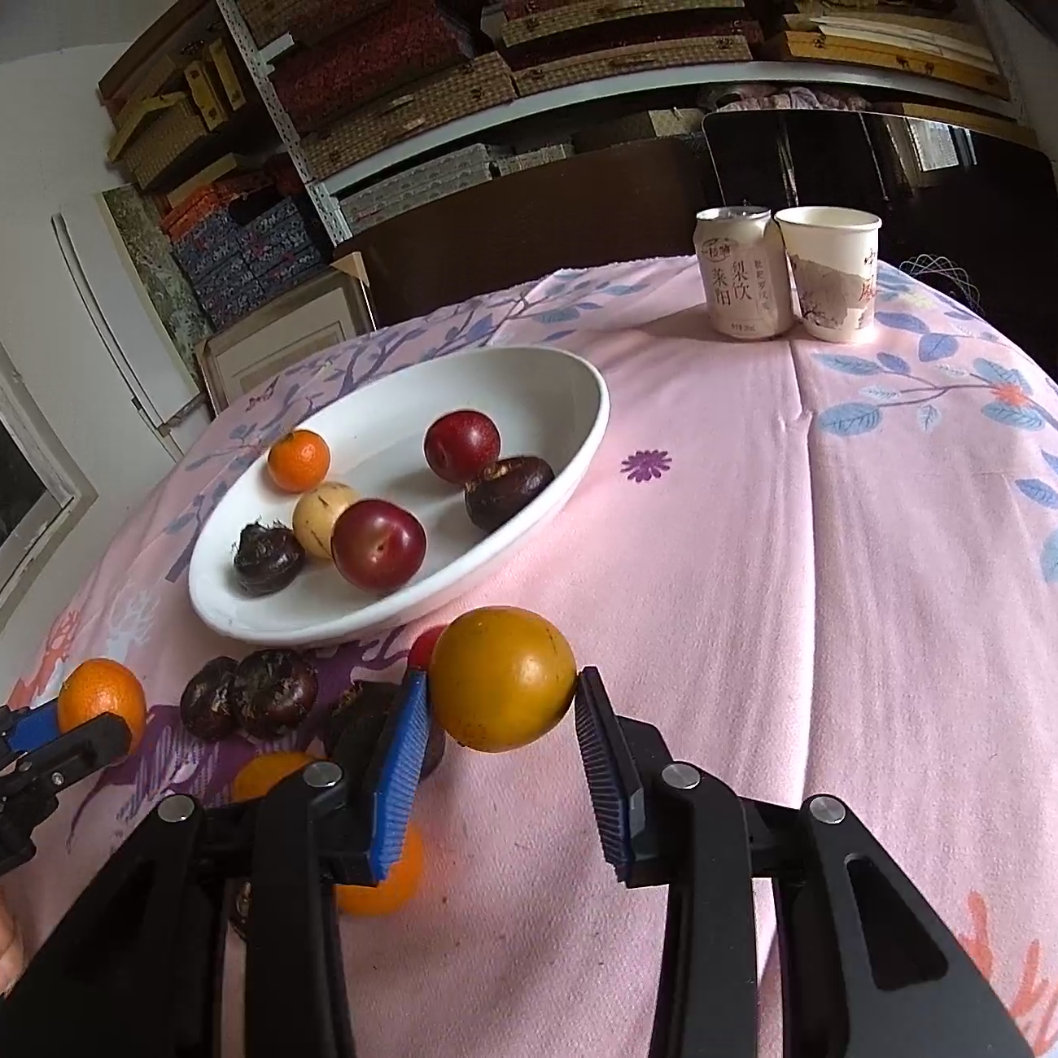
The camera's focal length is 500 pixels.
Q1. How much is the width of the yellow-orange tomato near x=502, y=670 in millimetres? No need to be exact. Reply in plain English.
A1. Roughly 35 mm.

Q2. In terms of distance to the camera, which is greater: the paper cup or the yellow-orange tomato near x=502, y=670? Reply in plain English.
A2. That would be the paper cup.

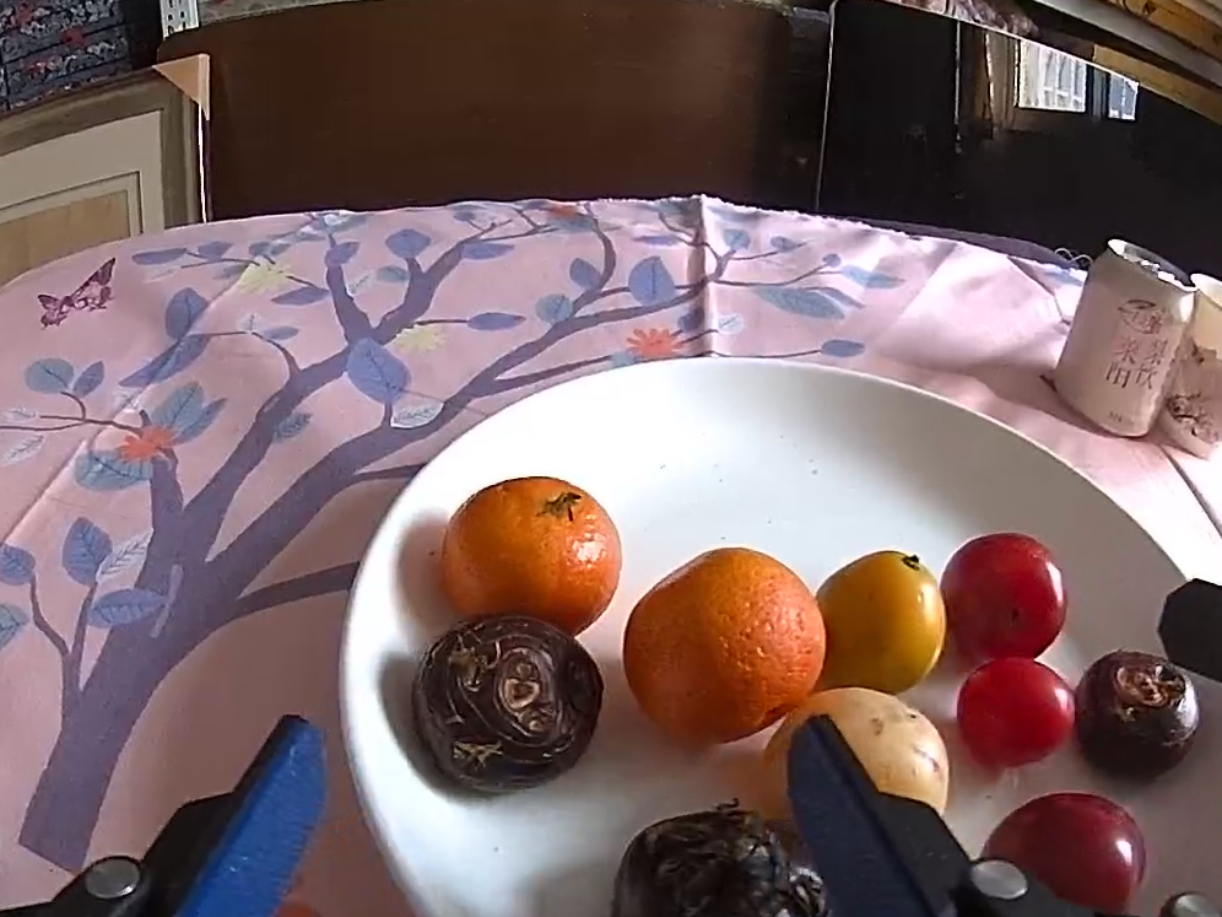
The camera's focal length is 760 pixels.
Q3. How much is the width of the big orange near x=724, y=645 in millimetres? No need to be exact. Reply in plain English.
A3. Roughly 45 mm.

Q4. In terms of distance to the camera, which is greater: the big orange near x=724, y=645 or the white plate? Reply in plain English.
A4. That would be the white plate.

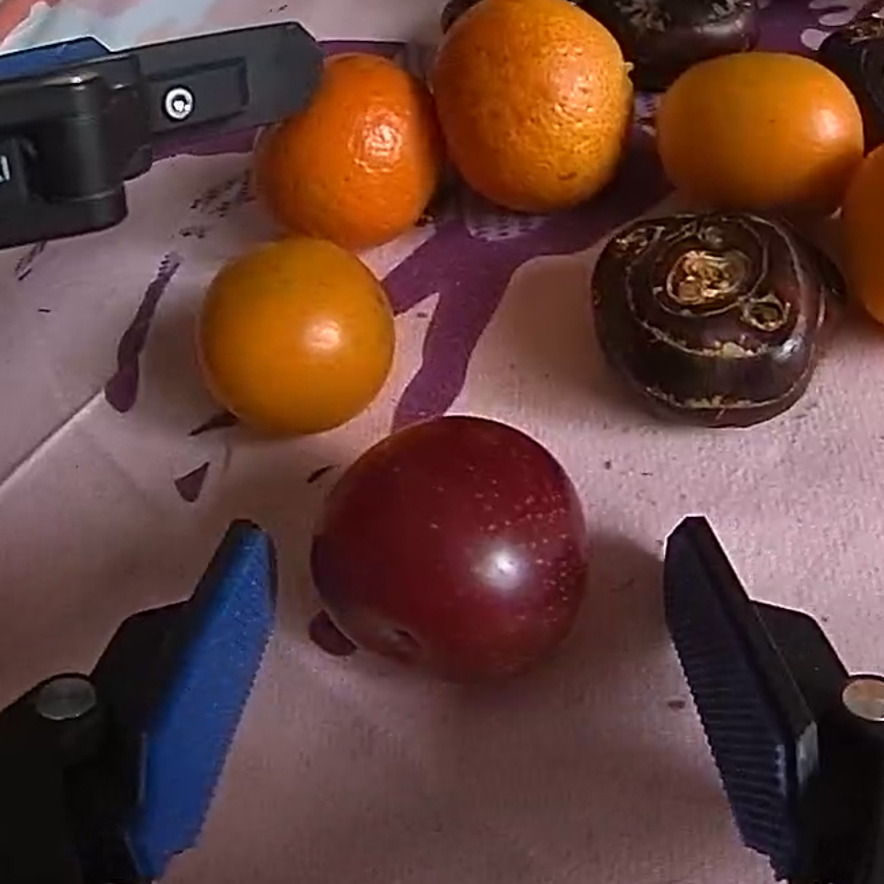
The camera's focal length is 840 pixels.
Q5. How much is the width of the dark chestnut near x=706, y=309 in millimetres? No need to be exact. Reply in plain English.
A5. Roughly 39 mm.

